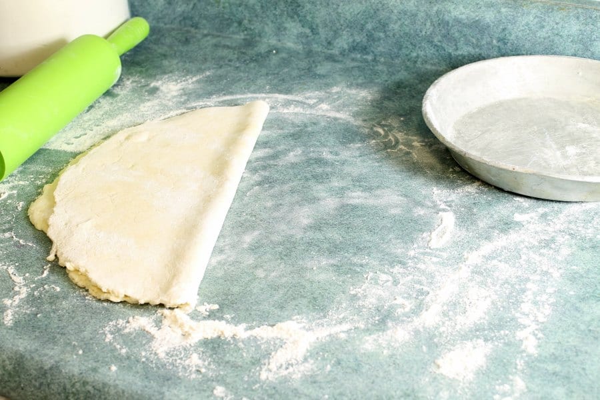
Question: Measure the width of the folded dough at pixel (149, 203) from the image.
Answer: 14.9 cm.

Question: distance from camera to the folded dough at pixel (149, 203)?
Answer: 86.2 cm.

